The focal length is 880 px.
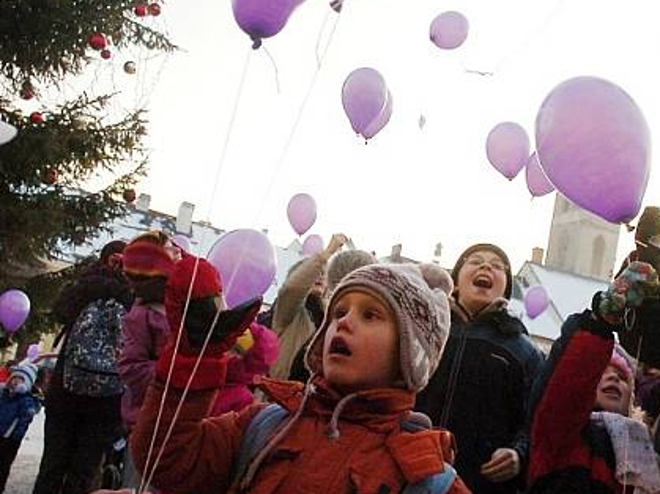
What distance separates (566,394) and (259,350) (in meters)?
2.09

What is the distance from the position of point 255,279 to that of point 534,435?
2317 mm

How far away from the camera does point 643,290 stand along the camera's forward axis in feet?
7.13

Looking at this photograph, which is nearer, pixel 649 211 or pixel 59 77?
pixel 649 211

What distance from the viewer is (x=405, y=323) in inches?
92.4

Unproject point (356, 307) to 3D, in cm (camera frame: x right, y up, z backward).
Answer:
(8, -17, -241)

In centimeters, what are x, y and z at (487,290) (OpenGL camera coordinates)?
(72, -20, -397)

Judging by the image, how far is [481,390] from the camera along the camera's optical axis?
3.70 meters

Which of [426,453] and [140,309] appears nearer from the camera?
[426,453]

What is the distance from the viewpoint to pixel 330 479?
2.10m

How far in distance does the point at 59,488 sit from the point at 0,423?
10.1 ft

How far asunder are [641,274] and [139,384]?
2315 mm

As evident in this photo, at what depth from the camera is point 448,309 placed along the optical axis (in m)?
2.48

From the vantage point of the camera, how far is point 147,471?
85.4 inches

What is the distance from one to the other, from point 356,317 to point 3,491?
576 cm

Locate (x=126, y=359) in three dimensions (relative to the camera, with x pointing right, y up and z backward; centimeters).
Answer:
(-85, -47, -387)

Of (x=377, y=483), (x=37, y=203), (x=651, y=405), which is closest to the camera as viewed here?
(x=377, y=483)

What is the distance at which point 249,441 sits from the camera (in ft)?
7.53

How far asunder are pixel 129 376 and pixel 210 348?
178cm

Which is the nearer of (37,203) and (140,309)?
(140,309)

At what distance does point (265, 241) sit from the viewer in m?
4.82

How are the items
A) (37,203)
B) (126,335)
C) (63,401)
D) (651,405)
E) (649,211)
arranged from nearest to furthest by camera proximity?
1. (649,211)
2. (651,405)
3. (126,335)
4. (63,401)
5. (37,203)

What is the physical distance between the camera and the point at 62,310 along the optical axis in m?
4.93
